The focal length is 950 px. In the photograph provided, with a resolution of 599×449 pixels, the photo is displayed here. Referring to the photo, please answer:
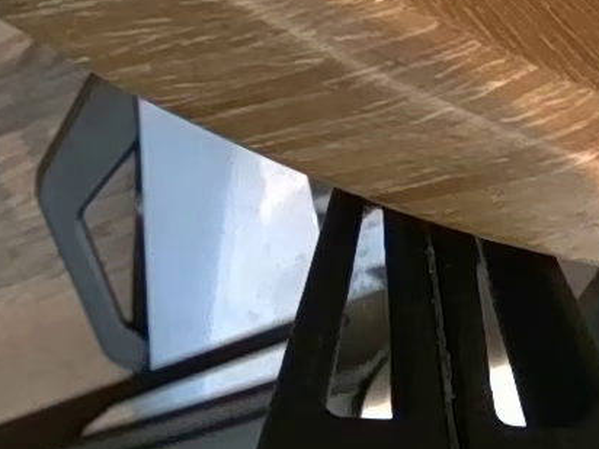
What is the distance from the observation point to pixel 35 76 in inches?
28.64

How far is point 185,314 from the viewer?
56.7 centimetres

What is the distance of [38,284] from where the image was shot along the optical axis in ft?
2.768

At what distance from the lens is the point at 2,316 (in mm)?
856

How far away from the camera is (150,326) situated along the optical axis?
0.572 m

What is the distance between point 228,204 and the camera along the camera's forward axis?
52.0 centimetres

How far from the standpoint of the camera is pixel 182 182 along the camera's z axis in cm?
50.9
